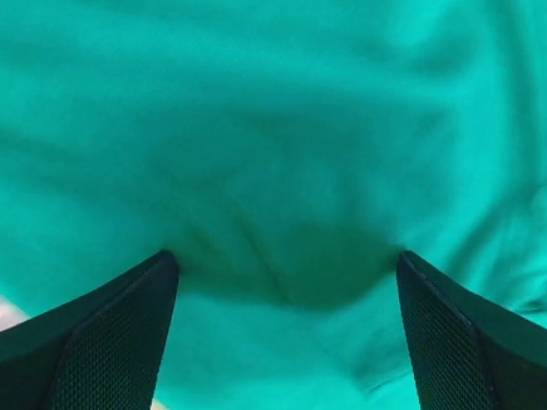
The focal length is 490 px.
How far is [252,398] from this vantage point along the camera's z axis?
0.180 metres

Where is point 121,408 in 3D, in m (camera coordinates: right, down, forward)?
(-0.033, 0.044, 0.109)

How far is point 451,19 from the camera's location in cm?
12.8

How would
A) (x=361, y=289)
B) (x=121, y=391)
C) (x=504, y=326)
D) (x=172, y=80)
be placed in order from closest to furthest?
1. (x=504, y=326)
2. (x=121, y=391)
3. (x=172, y=80)
4. (x=361, y=289)

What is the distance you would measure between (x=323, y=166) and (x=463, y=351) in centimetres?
6.9

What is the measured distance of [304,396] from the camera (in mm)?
181

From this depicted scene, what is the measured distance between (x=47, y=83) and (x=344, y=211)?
88 millimetres

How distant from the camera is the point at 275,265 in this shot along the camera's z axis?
0.504ft

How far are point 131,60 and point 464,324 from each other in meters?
0.103

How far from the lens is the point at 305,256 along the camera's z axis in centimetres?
15.1

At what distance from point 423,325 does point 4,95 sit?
0.122 metres

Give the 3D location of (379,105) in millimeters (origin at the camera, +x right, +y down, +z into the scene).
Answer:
(30, -28, 135)

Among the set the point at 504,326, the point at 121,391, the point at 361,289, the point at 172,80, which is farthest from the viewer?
the point at 361,289

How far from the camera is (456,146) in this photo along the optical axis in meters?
0.140

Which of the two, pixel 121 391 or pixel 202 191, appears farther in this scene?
pixel 202 191

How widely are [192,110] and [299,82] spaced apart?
0.030 meters

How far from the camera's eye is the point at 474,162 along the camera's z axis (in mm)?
142

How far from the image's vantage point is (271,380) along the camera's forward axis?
0.580 feet

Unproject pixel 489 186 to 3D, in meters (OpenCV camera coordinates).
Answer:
(0.066, -0.006, 0.146)

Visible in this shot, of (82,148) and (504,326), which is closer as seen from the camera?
(504,326)

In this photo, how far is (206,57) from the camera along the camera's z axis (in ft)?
0.426

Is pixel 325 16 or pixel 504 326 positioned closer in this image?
pixel 504 326

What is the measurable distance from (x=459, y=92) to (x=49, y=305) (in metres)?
0.141
